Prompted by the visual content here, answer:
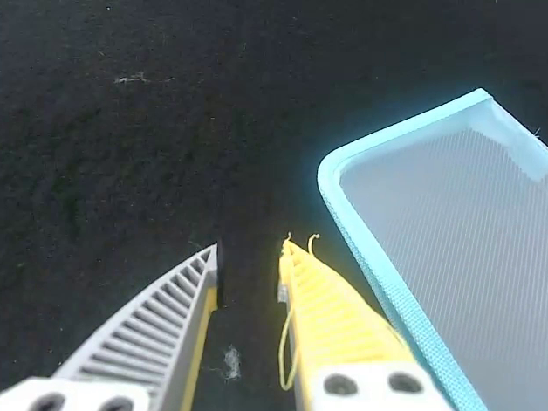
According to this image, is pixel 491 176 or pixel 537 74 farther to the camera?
pixel 537 74

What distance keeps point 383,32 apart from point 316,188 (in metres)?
0.160

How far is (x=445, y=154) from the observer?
25.0 centimetres

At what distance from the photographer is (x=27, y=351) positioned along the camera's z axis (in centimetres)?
18.0

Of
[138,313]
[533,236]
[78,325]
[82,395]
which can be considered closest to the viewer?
[82,395]

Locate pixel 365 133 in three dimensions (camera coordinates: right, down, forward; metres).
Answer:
(0.059, -0.046, 0.259)

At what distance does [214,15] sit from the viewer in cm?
31.3

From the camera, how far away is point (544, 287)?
0.211 metres

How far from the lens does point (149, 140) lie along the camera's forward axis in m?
0.247

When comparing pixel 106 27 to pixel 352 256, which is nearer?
pixel 352 256

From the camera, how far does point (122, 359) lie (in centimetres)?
8.0

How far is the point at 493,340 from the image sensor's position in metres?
0.195

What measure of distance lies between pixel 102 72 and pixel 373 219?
0.209 metres

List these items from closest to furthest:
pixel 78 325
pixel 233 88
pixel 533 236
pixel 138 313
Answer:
pixel 138 313
pixel 78 325
pixel 533 236
pixel 233 88

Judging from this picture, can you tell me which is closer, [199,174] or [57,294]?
[57,294]

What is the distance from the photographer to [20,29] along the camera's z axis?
0.294 meters

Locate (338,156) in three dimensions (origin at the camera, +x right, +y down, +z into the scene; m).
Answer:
(0.038, -0.029, 0.239)

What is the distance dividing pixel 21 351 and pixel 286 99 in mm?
208

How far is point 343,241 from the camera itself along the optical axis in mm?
219

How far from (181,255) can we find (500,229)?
0.177 m

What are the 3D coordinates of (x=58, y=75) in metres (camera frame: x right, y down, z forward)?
(-0.150, -0.090, 0.272)

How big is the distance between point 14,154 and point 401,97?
9.97 inches

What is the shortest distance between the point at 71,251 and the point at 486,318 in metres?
0.213
